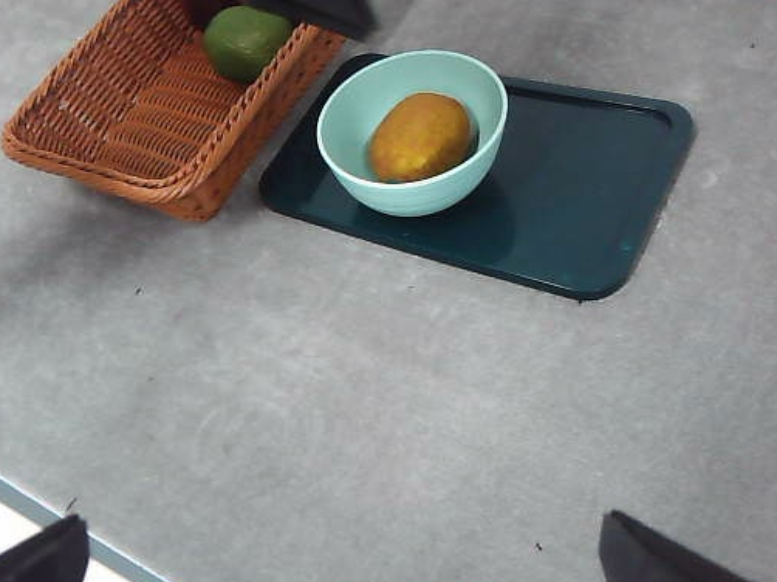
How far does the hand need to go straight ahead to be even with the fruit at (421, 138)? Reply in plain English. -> The gripper's remaining advance to be level with the fruit at (421, 138) is 36.0 cm.
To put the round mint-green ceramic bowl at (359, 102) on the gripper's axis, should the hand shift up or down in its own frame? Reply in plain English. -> For pointing at the round mint-green ceramic bowl at (359, 102), the required vertical shift in the tool frame is up.
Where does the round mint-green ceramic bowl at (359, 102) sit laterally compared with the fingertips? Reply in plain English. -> In the left-right direction, the round mint-green ceramic bowl is displaced from the claw by 1.1 cm right.
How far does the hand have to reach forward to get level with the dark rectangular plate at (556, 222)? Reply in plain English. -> The remaining forward travel before the fingers are even with the dark rectangular plate is 34.0 cm.
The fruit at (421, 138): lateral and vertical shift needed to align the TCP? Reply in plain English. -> Centering the claw on the fruit at (421, 138) means moving it 4.9 cm right and 4.8 cm up.
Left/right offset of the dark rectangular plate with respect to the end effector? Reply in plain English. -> The side offset from the fingertips to the dark rectangular plate works out to 13.4 cm right.
